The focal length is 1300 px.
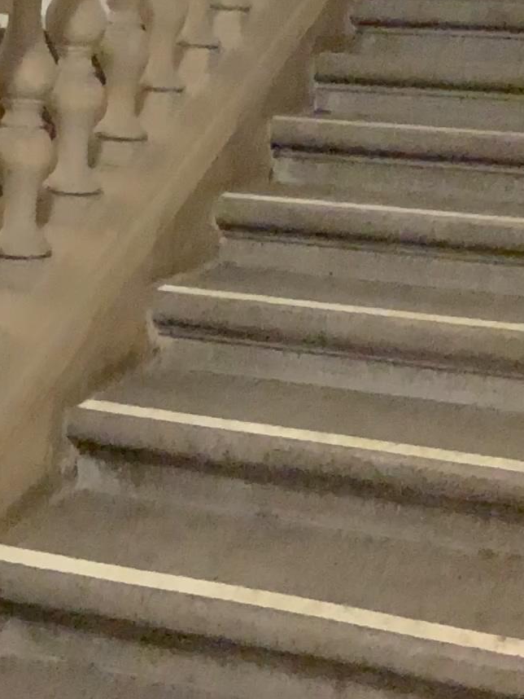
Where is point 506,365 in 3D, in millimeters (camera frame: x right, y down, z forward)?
(460, 30, 2436)

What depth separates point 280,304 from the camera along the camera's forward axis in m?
2.58

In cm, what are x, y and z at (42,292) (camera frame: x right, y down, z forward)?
(-40, -11, 242)

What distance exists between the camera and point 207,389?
249 centimetres

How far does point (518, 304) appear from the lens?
252 centimetres

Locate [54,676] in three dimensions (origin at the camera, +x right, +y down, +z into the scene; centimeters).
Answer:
(-31, 49, 204)

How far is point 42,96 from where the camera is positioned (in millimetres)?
2444

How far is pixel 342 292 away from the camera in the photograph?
2628mm

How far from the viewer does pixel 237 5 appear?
321 cm

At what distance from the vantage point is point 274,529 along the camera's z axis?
7.25 feet

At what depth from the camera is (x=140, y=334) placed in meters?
2.60

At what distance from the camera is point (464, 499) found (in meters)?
2.16
